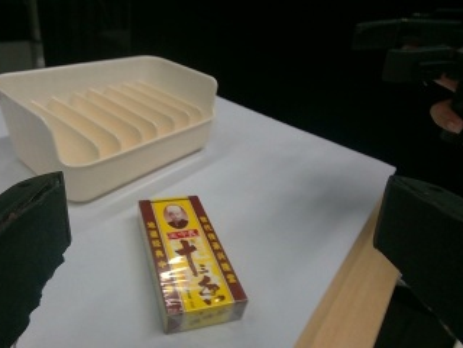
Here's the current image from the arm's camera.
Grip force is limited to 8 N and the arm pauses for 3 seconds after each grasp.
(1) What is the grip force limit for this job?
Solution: The grip force limit is 8 N.
(2) For a two-finger grasp, how wide is the tray at (x=125, y=163)? In centimetres, please. Just the number.
Solution: 23.9
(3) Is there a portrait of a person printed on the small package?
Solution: Yes, near one end.
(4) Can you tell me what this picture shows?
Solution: A small printed box lies on a white tabletop in front of a cream plastic container with dividers, with dark gripper fingers at the left and right edges.
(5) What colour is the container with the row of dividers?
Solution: Cream.
